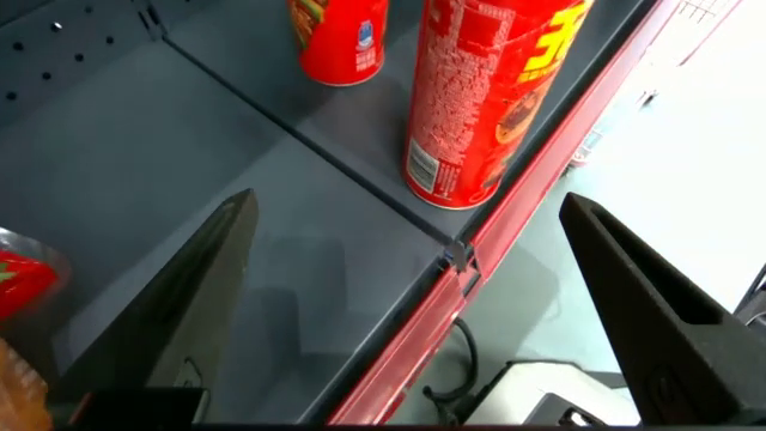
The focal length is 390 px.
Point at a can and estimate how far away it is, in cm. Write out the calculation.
Position in the image: (339, 25)
Opposite edges: (299, 43), (383, 43)
Apparent size = 383 - 299 = 84 px
True size ≈ 5.9 cm
Distance = focal length · true size / apparent size = 390 · 5.9 / 84 = 27.4 cm
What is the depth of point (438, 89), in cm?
17.9
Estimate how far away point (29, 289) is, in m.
0.219
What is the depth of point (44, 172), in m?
0.259
